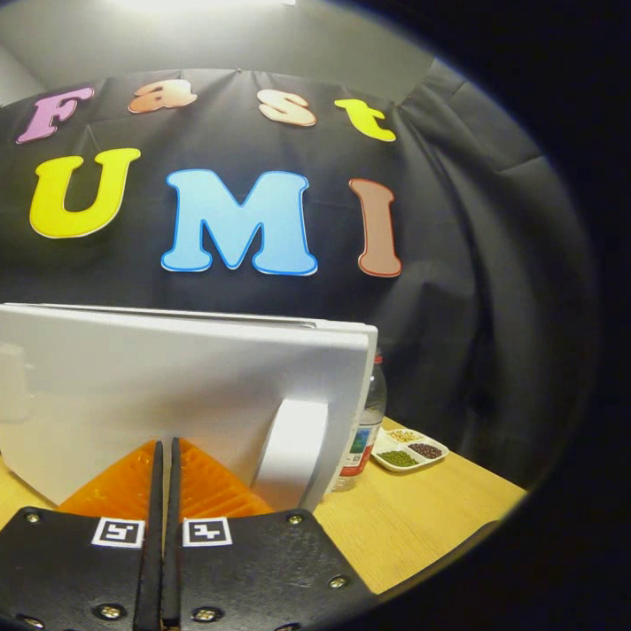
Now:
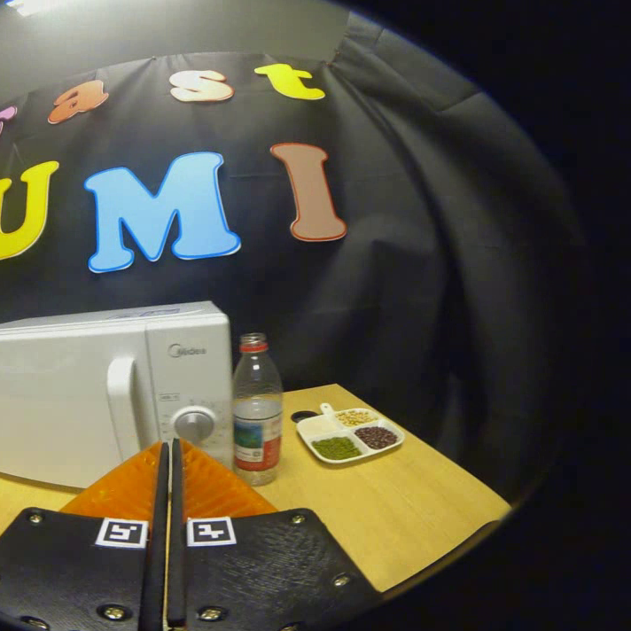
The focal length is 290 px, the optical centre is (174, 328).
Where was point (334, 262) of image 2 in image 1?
[387, 298]
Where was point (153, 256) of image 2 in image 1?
[233, 264]
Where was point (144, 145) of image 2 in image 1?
[229, 154]
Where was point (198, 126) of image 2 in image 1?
[283, 146]
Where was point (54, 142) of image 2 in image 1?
[133, 131]
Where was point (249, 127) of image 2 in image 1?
[330, 157]
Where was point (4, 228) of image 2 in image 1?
[69, 206]
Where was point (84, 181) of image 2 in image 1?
[167, 175]
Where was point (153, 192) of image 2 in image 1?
[239, 201]
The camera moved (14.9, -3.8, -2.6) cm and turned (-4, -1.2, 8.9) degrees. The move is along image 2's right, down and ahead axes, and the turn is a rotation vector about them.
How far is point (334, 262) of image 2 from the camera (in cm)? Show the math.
In image 1: (387, 298)
Lens distortion: too large to triangulate
Estimated depth ≈ 55.2 cm
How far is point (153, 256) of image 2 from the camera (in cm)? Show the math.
In image 1: (233, 264)
Lens distortion: too large to triangulate
Estimated depth ≈ 59.8 cm
